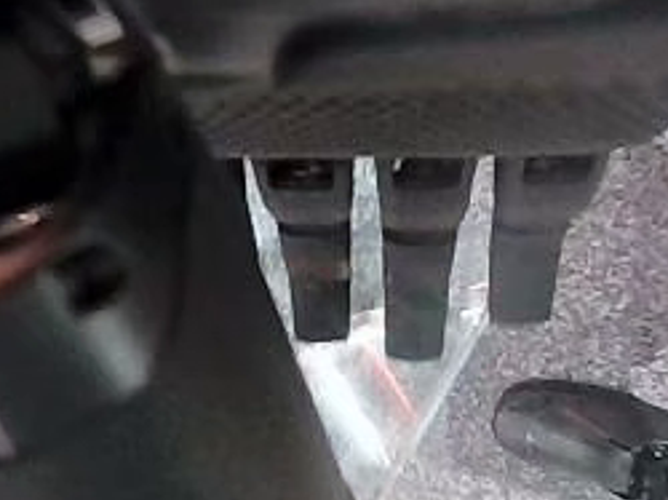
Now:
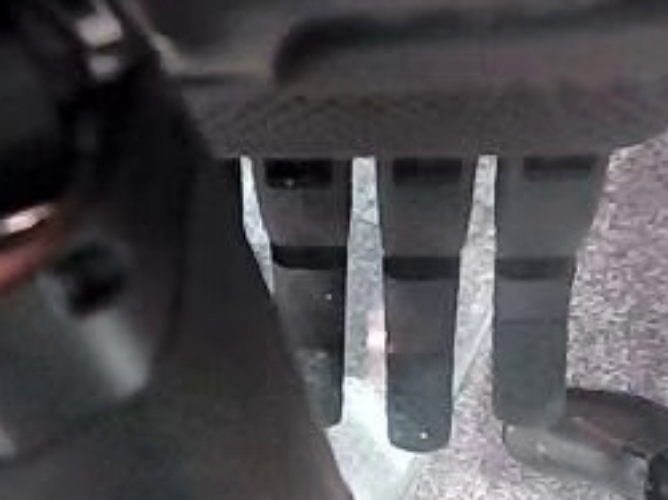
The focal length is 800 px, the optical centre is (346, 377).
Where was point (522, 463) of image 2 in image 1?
[510, 452]
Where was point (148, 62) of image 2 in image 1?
on the gripper
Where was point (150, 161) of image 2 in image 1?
on the gripper
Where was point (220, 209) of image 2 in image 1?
on the gripper
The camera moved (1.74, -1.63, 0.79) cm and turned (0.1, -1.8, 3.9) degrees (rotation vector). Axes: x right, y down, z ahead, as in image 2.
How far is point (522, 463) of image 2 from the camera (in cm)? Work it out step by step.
Same point in image 1: (510, 452)
Lens distortion: small
Without the rotation = (510, 452) rotated by (-0.1, 1.8, -3.9) degrees = (541, 442)
Shift in y = 442 - 463 = -21 px
Pixels from centre = 442 - 377 = 65 px
Depth = (focal length * move down - pixels from centre * move ahead) / shift = (800 * (-1.63) - 65 * 0.79) / (-21) = (-1304 - 51.35) / (-21) = -1355.35 / (-21) = 64.5 cm
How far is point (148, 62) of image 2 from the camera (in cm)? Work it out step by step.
Same point in image 1: it moves with the camera, so can't triangulate
Depth by eye ≈ 6.2 cm
